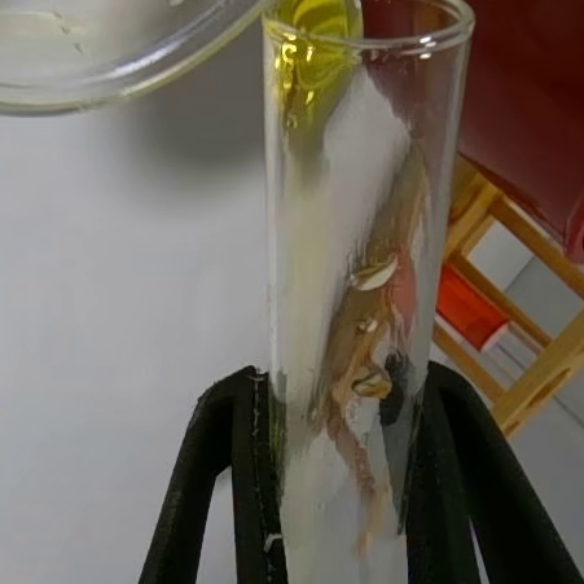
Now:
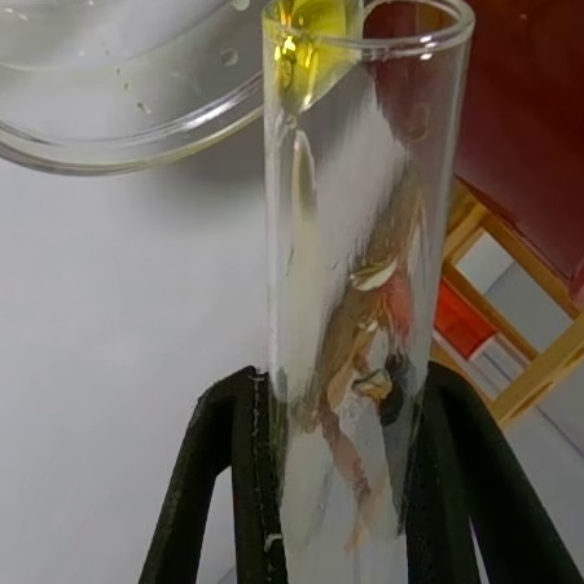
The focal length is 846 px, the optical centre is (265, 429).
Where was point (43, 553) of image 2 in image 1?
[55, 558]
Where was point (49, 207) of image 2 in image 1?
[30, 185]
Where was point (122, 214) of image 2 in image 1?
[107, 194]
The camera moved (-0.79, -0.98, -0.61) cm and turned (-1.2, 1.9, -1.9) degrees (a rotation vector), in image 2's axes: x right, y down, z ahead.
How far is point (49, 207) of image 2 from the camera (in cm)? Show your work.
In image 1: (30, 185)
Lens distortion: small
With the camera's turn undone = (30, 185) rotated by (1.2, -1.9, 1.9) degrees = (7, 155)
Parallax in y = 155 − 207 = -52 px
Pixels from centre = 155 − 429 = -274 px
Depth = (focal length × move down − pixels from centre × move ahead) / parallax = (846 × (-0.98) − (-274) × (-0.61)) / (-52) = (-829.08 − 167.14) / (-52) = -996.22 / (-52) = 19.2 cm
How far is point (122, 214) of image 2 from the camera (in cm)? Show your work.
In image 1: (107, 194)
Lens distortion: small
With the camera's turn undone = (107, 194) rotated by (1.2, -1.9, 1.9) degrees = (85, 168)
Parallax in y = 168 − 214 = -46 px
Pixels from centre = 168 − 429 = -261 px
Depth = (focal length × move down − pixels from centre × move ahead) / parallax = (846 × (-0.98) − (-261) × (-0.61)) / (-46) = (-829.08 − 159.21) / (-46) = -988.29 / (-46) = 21.5 cm
